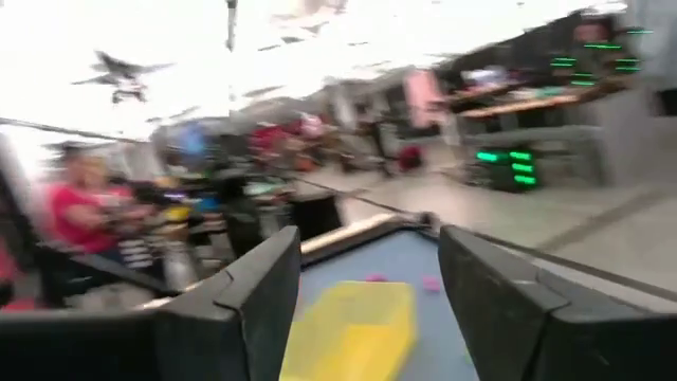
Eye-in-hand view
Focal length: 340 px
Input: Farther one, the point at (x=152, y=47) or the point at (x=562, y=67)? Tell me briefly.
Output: I'd go with the point at (x=152, y=47).
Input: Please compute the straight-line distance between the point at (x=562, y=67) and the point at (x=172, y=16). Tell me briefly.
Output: 418 cm
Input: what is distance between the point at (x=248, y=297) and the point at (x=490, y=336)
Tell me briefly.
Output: Around 6 cm.
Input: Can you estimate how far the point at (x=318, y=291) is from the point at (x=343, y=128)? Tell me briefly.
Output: About 410 cm.
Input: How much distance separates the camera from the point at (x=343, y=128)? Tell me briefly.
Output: The camera is 461 cm from the point at (x=343, y=128).
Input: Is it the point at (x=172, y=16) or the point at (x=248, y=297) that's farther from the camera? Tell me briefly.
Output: It would be the point at (x=172, y=16).
